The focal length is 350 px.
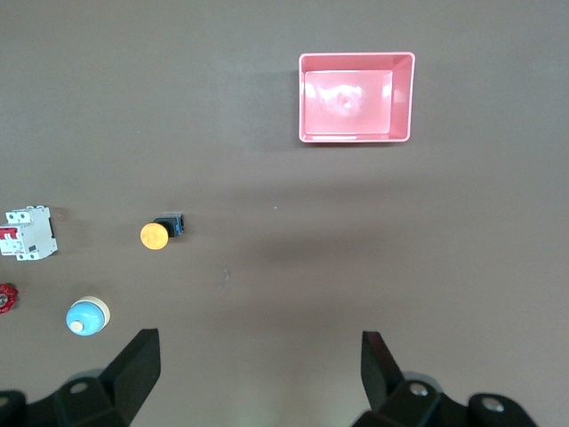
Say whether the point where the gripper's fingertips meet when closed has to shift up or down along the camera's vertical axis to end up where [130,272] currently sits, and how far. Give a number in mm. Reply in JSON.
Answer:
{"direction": "down", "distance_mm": 37}

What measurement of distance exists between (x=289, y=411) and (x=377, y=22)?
666mm

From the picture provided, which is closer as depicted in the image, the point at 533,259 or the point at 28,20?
the point at 28,20

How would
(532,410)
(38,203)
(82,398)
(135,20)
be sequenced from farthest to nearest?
(532,410) > (38,203) > (135,20) > (82,398)

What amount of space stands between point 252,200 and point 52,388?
52.6 cm

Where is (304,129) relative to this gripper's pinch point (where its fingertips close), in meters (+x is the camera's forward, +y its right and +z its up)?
(0.348, 0.037, 0.187)

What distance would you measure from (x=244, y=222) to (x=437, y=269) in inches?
12.86

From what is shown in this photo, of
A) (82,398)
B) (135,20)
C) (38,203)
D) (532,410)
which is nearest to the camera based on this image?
(82,398)

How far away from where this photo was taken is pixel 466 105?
503mm

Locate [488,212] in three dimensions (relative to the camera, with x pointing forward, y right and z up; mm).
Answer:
(540, 319, 4)

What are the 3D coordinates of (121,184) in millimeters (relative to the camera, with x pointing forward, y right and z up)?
(541, -261, 48)

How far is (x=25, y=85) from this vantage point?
508 millimetres

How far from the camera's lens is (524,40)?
48.1 cm

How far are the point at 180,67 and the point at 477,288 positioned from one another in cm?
58.6

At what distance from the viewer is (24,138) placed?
0.526m

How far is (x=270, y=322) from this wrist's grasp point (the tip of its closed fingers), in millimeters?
448

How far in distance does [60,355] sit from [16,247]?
0.237 metres

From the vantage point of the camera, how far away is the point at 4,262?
22.68 inches

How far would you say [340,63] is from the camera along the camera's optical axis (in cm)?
46.2

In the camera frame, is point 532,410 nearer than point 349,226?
No

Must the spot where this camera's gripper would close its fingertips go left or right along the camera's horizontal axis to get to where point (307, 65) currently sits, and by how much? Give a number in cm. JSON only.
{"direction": "right", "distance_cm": 3.8}

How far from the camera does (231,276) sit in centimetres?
57.4

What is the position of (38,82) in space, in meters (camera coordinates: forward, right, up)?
(0.506, -0.369, 0.197)

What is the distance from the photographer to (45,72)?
50.3 centimetres

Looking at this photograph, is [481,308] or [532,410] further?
[532,410]

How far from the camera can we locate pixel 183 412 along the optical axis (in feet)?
2.108

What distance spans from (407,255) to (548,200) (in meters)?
0.232
